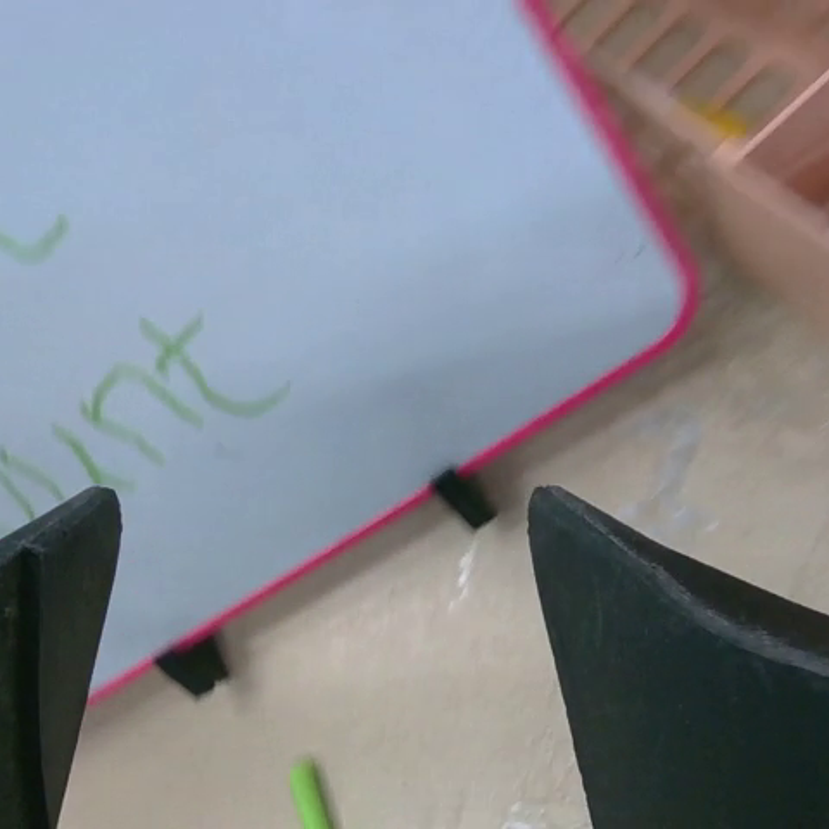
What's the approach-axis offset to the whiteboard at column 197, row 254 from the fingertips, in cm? Roughly 13.1 centimeters.
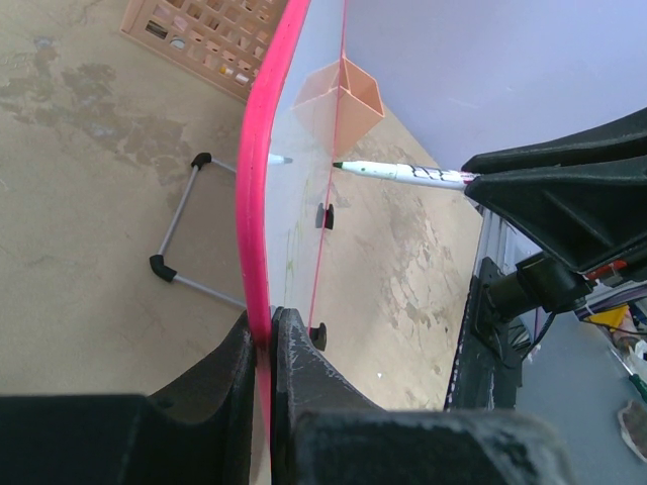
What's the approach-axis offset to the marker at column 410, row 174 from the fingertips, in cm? Roughly 10.6 centimeters.
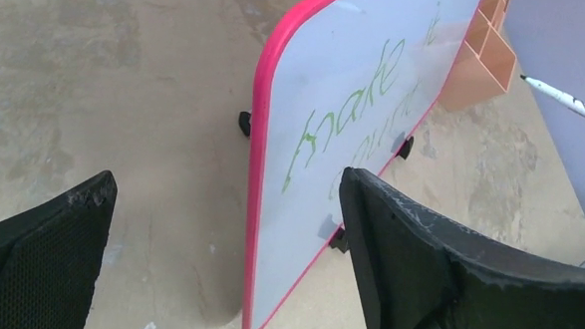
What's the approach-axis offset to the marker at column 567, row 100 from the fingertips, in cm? Roughly 16.3 centimeters.
